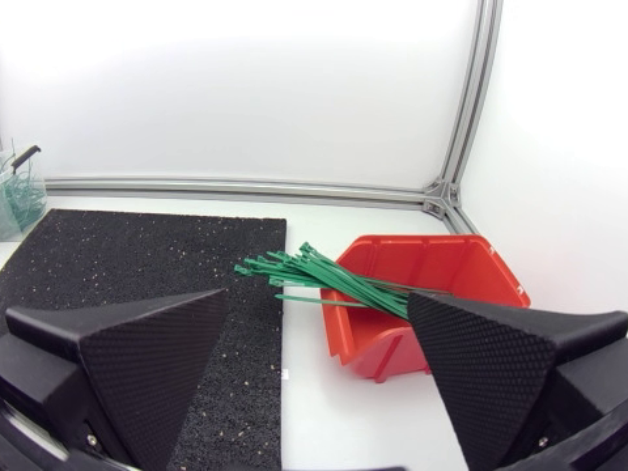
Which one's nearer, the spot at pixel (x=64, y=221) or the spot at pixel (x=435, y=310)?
the spot at pixel (x=435, y=310)

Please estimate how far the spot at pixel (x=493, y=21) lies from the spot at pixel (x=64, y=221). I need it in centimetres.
~100.4 centimetres

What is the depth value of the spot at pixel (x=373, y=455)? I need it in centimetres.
~25.6 centimetres

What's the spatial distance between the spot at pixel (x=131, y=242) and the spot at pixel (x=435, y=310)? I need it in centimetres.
~53.4 centimetres

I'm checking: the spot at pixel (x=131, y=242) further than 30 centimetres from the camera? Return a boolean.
true

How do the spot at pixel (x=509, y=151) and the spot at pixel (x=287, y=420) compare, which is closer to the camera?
the spot at pixel (x=287, y=420)

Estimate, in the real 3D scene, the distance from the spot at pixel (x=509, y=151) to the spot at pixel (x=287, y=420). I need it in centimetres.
~55.1 centimetres

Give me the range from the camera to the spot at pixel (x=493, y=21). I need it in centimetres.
~39.7 centimetres

